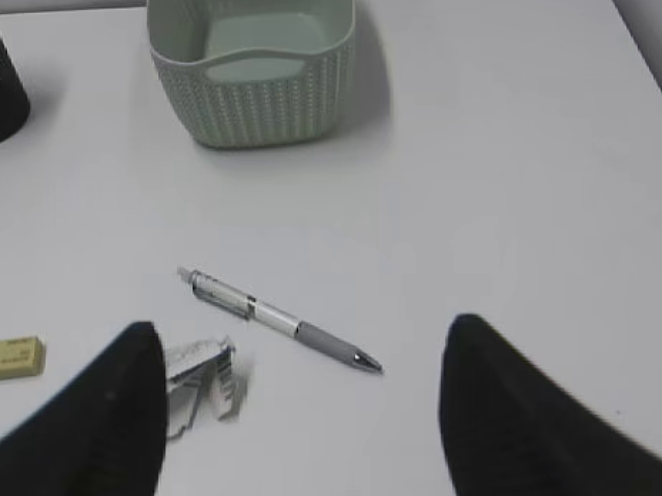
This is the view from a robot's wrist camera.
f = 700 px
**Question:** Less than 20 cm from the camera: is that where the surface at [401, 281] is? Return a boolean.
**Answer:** False

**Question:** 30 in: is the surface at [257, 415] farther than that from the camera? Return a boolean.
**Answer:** False

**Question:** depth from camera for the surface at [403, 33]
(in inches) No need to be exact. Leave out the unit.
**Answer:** 24

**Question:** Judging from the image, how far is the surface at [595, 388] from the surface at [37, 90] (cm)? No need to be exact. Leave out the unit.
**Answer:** 48

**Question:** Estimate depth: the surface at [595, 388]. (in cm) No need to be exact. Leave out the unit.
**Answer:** 40

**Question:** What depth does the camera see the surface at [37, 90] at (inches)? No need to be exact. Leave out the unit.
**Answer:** 23

